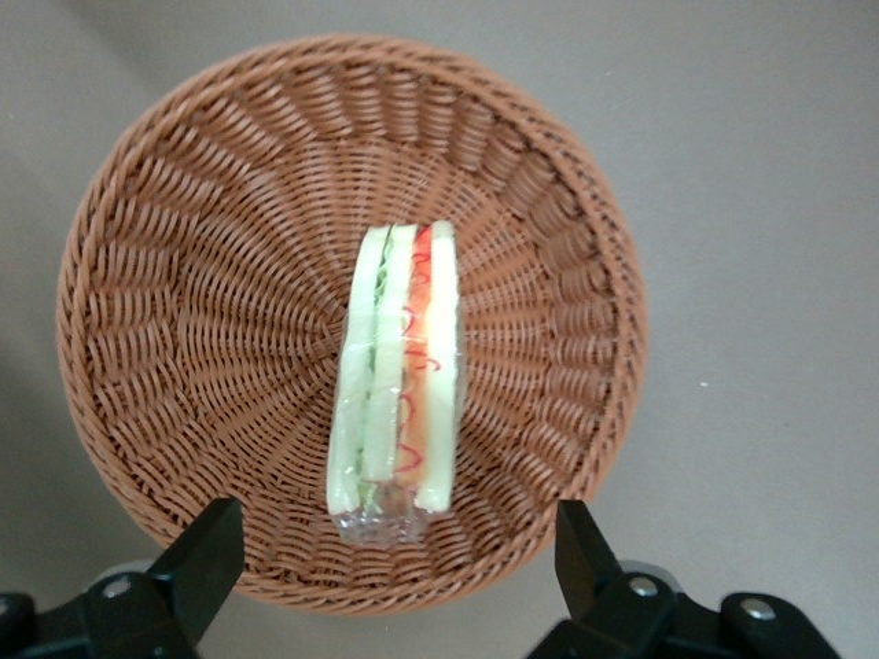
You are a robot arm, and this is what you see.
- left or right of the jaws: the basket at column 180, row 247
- Left
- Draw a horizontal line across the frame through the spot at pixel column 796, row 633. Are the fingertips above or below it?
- Above
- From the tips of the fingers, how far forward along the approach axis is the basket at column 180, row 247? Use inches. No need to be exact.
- 6 in
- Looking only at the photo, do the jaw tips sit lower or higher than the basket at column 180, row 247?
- Lower
